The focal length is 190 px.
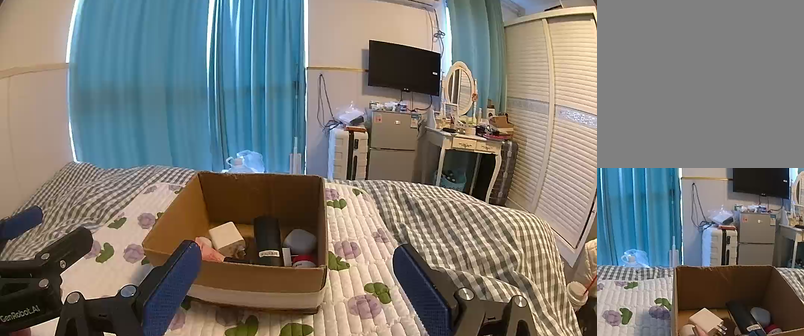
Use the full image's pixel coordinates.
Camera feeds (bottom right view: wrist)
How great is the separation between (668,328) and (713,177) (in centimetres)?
198.6

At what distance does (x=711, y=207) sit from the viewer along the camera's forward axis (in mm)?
2139

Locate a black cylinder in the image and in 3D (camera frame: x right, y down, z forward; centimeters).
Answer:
(742, 318), at (8.1, 11.9, 33.8)

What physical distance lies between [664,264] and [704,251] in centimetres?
54.8

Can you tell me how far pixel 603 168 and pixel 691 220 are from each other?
1.20 meters

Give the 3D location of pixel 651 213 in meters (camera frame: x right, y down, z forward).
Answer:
(-0.547, -0.448, 2.127)

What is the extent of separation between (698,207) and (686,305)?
6.000 ft

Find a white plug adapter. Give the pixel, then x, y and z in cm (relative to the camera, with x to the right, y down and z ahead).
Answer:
[708,321], at (1.7, 13.0, 35.1)

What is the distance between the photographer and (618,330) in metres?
0.32

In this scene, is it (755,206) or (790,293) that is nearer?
(790,293)

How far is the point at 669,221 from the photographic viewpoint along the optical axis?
2.21 m

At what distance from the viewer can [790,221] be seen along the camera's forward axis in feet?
6.55

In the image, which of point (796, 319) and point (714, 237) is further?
point (714, 237)

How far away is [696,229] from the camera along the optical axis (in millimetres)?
2190

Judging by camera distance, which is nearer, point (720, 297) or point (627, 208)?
point (720, 297)

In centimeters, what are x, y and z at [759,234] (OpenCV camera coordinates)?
(59.0, -17.9, 186.8)

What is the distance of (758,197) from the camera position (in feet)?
7.03

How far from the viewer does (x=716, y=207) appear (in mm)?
2142

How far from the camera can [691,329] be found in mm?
321
